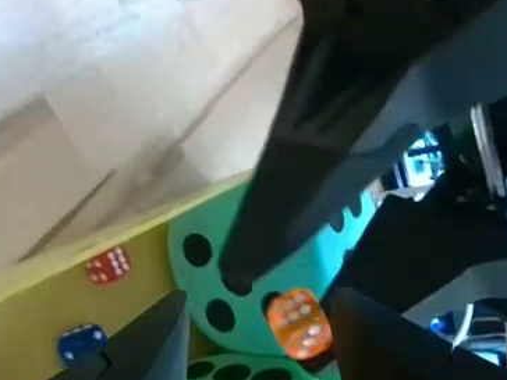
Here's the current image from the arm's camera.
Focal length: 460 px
the way the tiny red die at (107, 267) has to move sideways to be horizontally centred in the shot: right.
toward the orange die at (295, 318), the camera-relative depth direction for the teal die at (227, 305): closer
Horizontal move in the image needed to bring the tiny red die at (107, 267) to the teal die at (227, 305): right.
Which way the tiny red die at (107, 267) moves to reach the orange die at (295, 318), left or right in the image: right.
Pushing the orange die at (295, 318) to the tiny red die at (107, 267) moves it, in depth from the camera, farther
